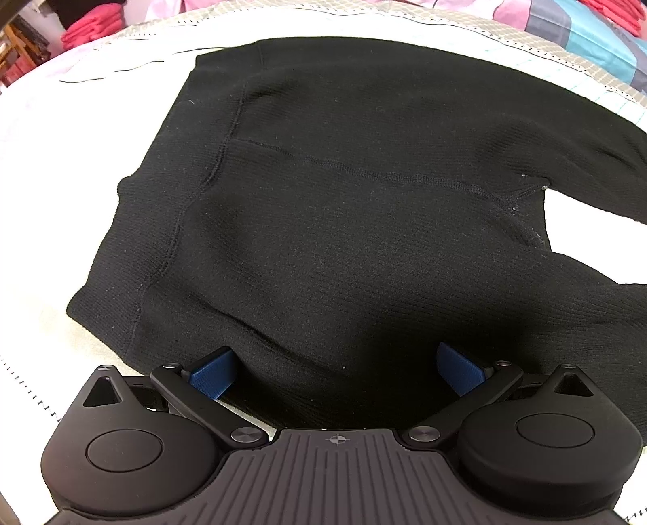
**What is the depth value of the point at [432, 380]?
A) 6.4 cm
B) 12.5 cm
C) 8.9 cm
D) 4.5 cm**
B

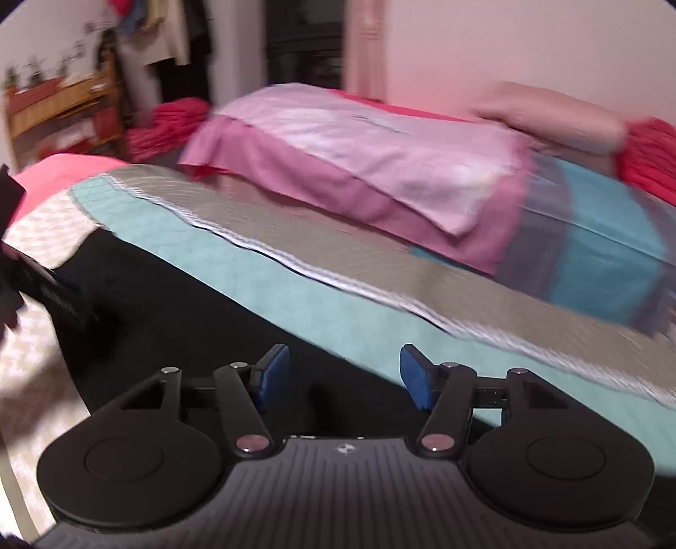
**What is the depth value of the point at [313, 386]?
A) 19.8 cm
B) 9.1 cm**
A

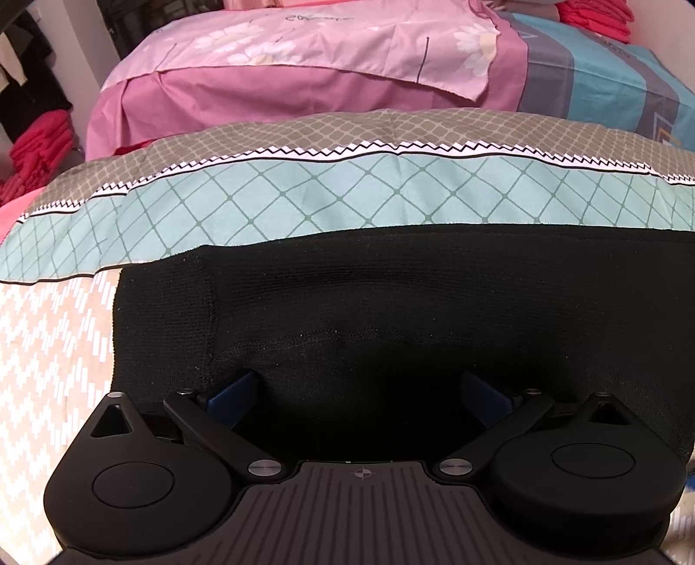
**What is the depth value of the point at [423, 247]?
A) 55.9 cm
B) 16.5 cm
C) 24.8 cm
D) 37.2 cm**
B

